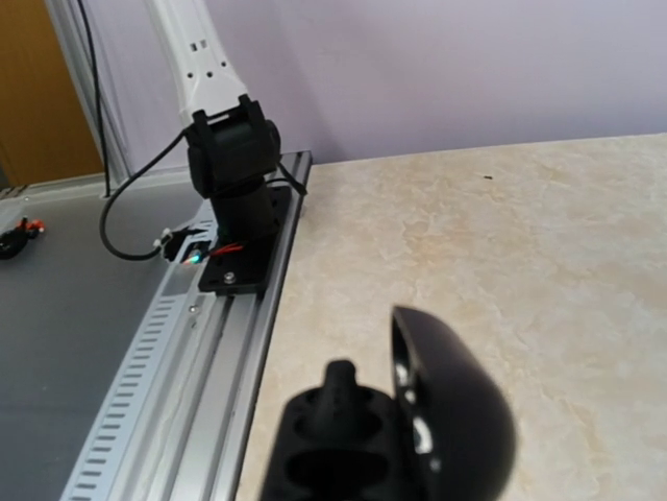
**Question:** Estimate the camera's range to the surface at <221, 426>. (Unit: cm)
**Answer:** roughly 37.7 centimeters

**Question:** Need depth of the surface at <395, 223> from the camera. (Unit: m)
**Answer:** roughly 0.568 meters

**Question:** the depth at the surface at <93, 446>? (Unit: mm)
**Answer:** roughly 375 millimeters

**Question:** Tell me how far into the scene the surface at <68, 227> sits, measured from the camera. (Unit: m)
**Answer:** roughly 0.689 meters

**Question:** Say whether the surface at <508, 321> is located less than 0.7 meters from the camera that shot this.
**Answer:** yes

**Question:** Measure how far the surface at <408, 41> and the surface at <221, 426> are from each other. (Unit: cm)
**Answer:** roughly 52.6 centimeters

